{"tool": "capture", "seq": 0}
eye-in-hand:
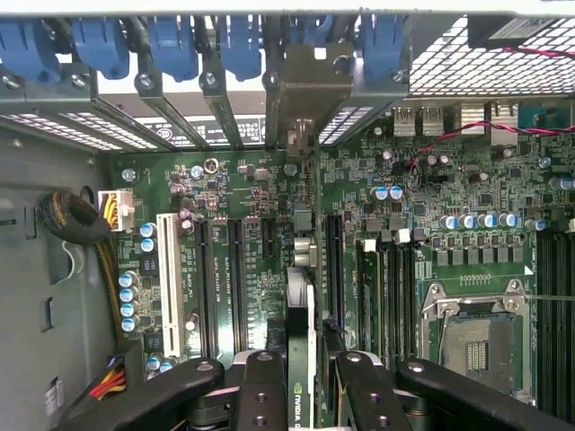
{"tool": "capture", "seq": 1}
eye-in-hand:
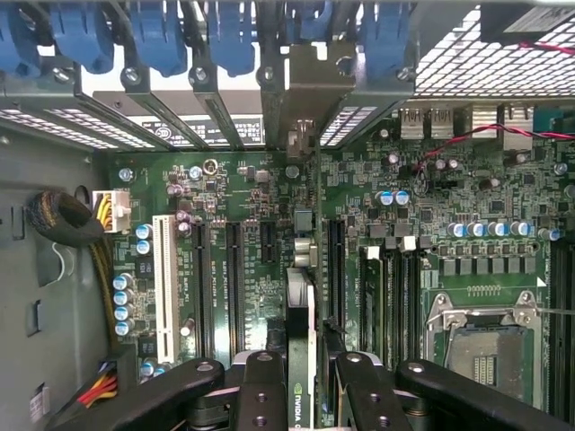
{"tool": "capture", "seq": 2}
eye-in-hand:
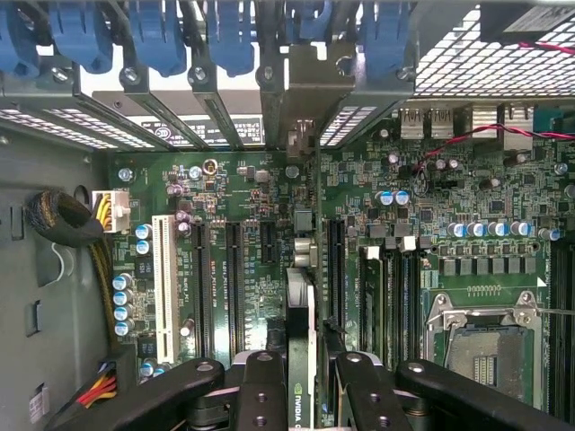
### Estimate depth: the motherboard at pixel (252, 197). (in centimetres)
About 21.6 centimetres

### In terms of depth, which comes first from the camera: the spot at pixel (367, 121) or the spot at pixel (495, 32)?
The spot at pixel (495, 32)

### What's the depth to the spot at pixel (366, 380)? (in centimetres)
About 9.3 centimetres

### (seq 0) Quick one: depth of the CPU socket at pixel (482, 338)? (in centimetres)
About 23.5 centimetres

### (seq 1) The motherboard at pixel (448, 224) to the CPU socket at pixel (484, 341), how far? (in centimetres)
About 7.9 centimetres

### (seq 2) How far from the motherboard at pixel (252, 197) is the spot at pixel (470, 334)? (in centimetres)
About 16.3 centimetres

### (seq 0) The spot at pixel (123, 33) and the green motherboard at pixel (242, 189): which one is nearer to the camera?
The spot at pixel (123, 33)

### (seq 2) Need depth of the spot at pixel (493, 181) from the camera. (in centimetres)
About 21.0 centimetres

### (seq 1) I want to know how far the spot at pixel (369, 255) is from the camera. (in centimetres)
About 20.0 centimetres

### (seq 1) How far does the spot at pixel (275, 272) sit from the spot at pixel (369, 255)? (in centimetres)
About 5.8 centimetres

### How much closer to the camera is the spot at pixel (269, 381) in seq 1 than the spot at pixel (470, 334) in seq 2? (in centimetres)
13.2 centimetres

